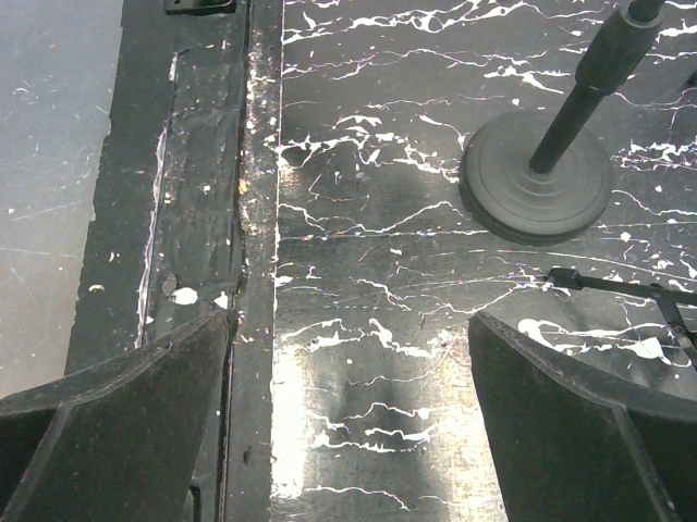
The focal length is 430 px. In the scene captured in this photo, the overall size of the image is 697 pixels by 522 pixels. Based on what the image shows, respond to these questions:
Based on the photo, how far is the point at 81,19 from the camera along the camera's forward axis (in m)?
0.416

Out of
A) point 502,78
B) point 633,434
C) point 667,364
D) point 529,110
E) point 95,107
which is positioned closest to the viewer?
point 633,434

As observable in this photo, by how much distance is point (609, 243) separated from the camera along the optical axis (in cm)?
30.6

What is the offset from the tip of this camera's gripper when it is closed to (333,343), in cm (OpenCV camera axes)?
(-0.9, 3.5, 15.1)

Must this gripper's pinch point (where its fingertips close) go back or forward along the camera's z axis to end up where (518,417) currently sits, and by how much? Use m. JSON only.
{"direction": "back", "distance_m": 0.044}

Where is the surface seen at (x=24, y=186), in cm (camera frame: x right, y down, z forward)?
(-27.7, -6.7, 36.1)

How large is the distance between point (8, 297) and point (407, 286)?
0.310 m

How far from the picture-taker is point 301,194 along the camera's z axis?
0.338m

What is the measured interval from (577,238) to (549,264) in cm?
3.0

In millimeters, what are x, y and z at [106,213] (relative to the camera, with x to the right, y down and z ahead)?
(-198, -42, 345)

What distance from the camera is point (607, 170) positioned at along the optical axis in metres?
0.315

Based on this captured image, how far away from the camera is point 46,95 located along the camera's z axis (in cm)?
39.0

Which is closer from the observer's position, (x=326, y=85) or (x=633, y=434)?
(x=633, y=434)

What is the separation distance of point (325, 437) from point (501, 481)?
0.183 meters

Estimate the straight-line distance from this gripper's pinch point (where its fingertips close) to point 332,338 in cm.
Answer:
15.5

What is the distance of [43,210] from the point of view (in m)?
0.352

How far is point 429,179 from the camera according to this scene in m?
0.333

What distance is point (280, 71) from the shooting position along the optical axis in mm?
378

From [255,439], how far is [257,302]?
0.097 metres

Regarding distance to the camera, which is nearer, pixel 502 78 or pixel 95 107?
pixel 502 78

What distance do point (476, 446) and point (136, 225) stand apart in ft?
0.983

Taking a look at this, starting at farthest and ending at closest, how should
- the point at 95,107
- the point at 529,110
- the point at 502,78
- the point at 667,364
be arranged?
the point at 95,107 > the point at 502,78 > the point at 529,110 > the point at 667,364

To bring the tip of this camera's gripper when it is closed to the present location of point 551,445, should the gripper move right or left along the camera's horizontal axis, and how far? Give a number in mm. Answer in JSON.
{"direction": "right", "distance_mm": 44}

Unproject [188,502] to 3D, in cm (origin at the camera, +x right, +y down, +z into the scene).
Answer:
(-10.3, 15.3, 27.1)

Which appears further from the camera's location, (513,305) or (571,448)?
(513,305)

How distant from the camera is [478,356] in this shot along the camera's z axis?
137mm

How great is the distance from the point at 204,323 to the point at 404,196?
0.229 meters
